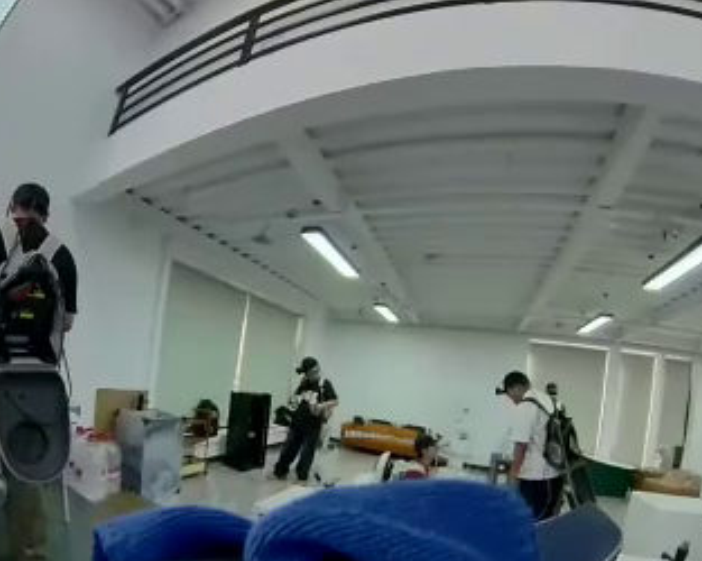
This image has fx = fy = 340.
* **viewer distance to the spot at pixel (x=202, y=360):** 3.94 m.
* **the spot at pixel (x=86, y=393) depth estimate:** 2.28 m.
* **true distance the spot at pixel (x=261, y=203) to the spot at pixel (x=171, y=431):** 2.29 m.
* **the spot at pixel (x=171, y=431)-the spot at pixel (x=119, y=151) closer to camera:** The spot at pixel (x=119, y=151).
* **closer to camera (the spot at pixel (x=261, y=203) vs the spot at pixel (x=196, y=369)):** The spot at pixel (x=261, y=203).
